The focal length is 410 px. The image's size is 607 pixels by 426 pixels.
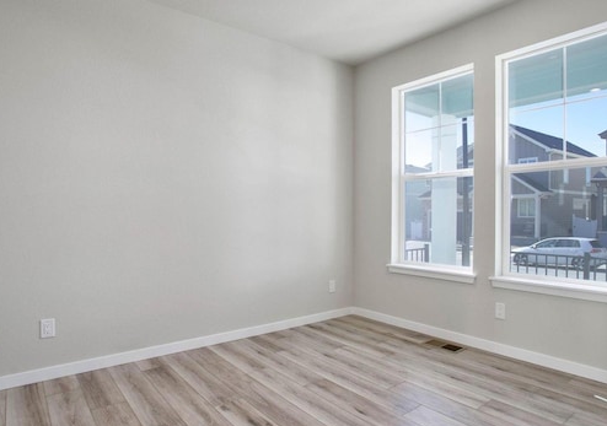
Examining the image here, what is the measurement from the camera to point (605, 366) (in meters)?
2.48

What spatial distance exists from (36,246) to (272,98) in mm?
2210

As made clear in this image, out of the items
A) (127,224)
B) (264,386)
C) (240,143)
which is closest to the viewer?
(264,386)

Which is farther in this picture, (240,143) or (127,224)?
(240,143)

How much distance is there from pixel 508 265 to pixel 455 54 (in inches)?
70.8

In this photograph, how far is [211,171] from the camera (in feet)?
11.1

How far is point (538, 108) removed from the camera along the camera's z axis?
9.80 feet

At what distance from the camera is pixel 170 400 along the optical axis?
92.7 inches

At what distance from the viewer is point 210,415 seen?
217cm

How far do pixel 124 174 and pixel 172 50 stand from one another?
1.03 metres

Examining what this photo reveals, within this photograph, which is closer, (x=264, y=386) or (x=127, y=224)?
(x=264, y=386)

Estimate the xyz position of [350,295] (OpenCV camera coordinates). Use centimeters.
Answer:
(52, 91, 438)

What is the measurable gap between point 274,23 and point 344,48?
0.79 metres

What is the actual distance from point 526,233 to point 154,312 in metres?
2.91

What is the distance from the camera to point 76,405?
7.55ft

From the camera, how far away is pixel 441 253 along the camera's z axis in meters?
3.66

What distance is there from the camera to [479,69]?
325 centimetres

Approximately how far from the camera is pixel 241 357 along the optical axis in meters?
3.05

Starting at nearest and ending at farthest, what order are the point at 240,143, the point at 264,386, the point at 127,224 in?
the point at 264,386, the point at 127,224, the point at 240,143

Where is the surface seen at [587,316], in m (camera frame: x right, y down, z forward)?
(1.88, 0.68, 2.58)

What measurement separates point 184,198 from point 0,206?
1.15 meters

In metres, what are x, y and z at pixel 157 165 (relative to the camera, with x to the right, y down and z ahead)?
(-1.10, -0.36, 3.13)

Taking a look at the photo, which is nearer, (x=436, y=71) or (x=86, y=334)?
(x=86, y=334)
